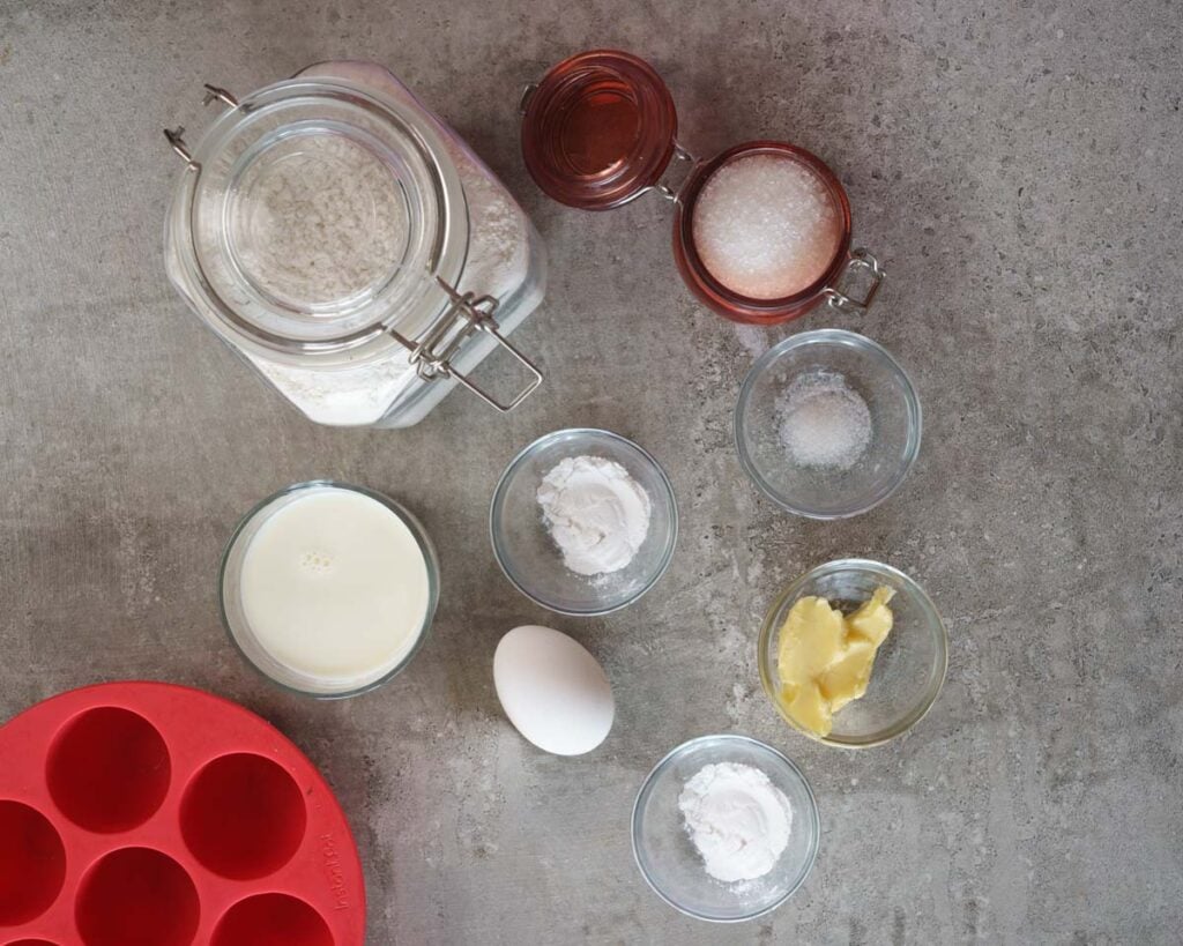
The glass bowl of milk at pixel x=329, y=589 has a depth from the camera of 53.4 centimetres.
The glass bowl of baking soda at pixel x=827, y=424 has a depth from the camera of 54.3 centimetres.
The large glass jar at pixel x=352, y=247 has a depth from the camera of 44.6 centimetres.
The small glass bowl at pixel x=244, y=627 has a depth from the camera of 53.4 centimetres.
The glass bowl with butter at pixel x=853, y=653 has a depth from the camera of 53.5 centimetres.
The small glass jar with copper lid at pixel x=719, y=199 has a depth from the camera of 52.6 centimetres.
